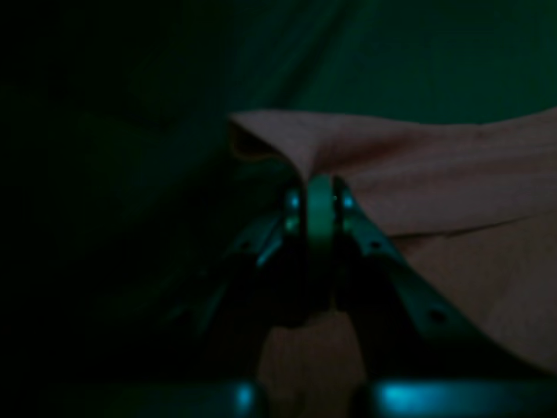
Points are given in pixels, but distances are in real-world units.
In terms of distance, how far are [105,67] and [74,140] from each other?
46 mm

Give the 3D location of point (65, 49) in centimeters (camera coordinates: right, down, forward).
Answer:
(-12.0, -9.1, 19.4)

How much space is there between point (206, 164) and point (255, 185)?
32mm

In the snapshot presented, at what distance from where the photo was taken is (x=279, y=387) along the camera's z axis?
202 millimetres

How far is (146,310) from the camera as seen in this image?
0.634 feet

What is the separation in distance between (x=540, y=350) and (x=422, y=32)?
27.4 centimetres

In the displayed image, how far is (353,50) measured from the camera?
226 millimetres

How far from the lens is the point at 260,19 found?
8.31 inches

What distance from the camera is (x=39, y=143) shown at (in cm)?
19.0

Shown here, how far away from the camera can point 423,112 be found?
0.24 m

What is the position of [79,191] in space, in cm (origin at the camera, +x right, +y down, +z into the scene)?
(-11.2, -1.0, 19.2)

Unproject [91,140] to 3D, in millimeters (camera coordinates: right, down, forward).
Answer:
(-106, -39, 193)

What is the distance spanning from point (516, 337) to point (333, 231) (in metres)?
0.24

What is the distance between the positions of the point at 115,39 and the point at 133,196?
9.3cm

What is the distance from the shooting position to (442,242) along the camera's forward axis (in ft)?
0.73

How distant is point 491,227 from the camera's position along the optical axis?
0.766 ft

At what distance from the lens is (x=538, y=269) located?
0.790 feet
